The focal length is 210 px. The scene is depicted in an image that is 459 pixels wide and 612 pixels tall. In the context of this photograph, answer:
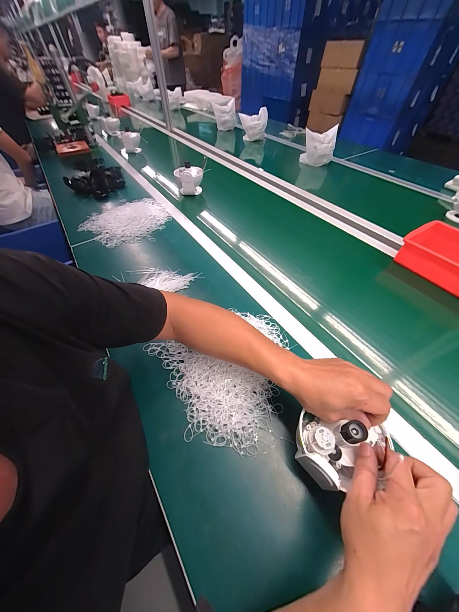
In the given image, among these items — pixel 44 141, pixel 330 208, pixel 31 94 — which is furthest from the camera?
pixel 31 94

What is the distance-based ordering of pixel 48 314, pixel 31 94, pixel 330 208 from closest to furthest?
1. pixel 48 314
2. pixel 330 208
3. pixel 31 94

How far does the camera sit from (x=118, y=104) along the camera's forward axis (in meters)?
1.871

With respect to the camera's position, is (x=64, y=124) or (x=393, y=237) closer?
(x=393, y=237)

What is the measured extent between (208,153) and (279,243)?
0.792m

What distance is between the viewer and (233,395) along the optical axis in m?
0.366

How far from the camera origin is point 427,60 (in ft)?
5.236

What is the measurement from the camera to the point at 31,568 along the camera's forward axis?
0.148 meters

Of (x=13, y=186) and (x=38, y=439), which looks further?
(x=13, y=186)

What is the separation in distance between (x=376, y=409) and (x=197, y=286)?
0.445 m

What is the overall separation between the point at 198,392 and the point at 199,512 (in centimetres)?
15.7

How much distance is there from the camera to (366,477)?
0.237 meters

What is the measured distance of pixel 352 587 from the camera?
186mm

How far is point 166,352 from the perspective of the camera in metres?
0.442

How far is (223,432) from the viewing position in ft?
1.134

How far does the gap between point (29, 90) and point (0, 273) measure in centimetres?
243.9

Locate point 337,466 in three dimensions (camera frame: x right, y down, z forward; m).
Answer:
(0.138, 0.205, 0.270)

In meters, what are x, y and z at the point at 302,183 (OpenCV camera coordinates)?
(0.417, -0.696, 1.207)

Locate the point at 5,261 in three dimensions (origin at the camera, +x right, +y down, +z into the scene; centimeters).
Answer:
(-20.8, -4.2, 19.7)

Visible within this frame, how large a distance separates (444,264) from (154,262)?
2.536ft

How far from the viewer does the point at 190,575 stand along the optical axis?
0.261 metres

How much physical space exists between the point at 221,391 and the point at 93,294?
9.80 inches

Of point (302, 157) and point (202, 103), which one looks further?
point (202, 103)
